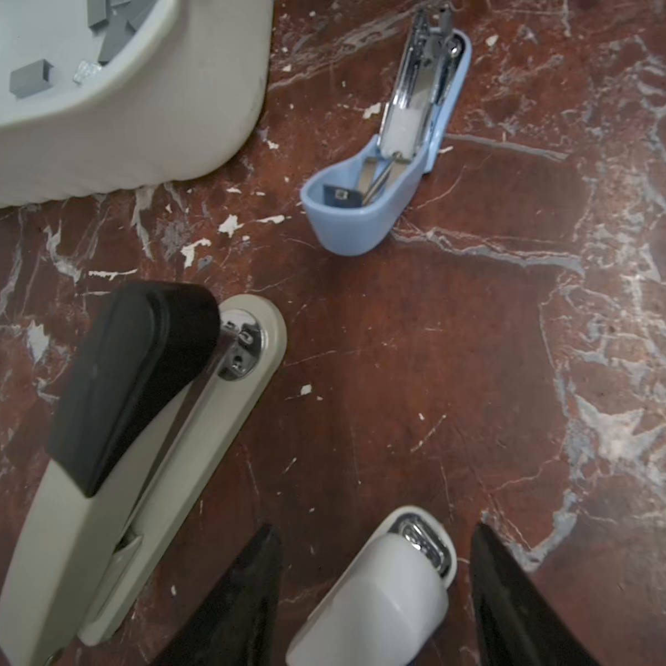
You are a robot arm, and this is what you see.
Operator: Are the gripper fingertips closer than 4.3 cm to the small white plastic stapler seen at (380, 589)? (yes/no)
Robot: yes
